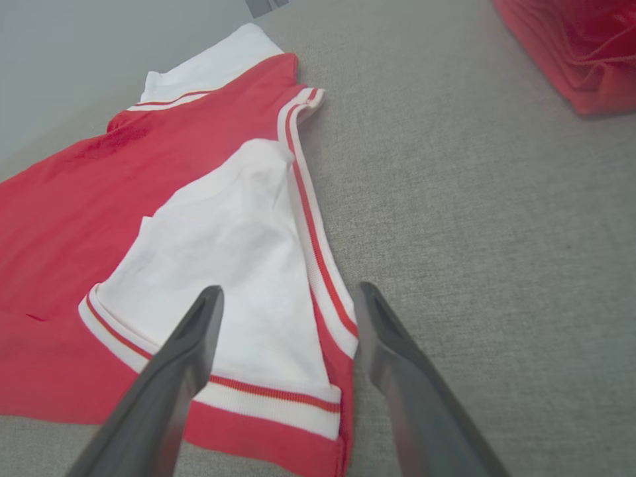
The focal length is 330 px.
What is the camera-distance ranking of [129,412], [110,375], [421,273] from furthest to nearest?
1. [110,375]
2. [421,273]
3. [129,412]

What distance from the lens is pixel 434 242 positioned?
0.450ft

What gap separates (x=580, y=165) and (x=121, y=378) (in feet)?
0.74

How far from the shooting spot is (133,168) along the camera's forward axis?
9.32 inches

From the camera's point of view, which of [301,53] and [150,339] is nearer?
[150,339]

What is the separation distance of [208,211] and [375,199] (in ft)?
0.25

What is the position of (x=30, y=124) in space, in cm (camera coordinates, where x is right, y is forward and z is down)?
(-67.8, 71.7, -27.2)

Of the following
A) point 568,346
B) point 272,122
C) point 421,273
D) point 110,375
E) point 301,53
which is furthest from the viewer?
point 301,53

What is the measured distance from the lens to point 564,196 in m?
0.13

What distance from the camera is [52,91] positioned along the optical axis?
2.178 ft

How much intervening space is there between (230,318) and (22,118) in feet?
3.01

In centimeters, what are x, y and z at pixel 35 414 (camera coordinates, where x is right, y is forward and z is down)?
(-16.6, 16.5, 10.3)

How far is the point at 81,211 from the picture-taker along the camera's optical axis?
0.23 m

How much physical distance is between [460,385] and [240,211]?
0.11 meters

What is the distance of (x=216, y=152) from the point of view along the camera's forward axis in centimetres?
21.1

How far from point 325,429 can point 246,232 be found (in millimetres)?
82

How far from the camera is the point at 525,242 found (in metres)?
0.13

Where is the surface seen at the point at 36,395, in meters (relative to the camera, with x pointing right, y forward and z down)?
(-0.167, 0.168, 0.092)

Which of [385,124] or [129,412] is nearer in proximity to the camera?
[129,412]

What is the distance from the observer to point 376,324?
0.09 meters

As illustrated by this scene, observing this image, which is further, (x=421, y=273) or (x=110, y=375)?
(x=110, y=375)

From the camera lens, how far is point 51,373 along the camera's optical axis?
0.559ft

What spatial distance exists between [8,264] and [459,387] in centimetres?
32.4
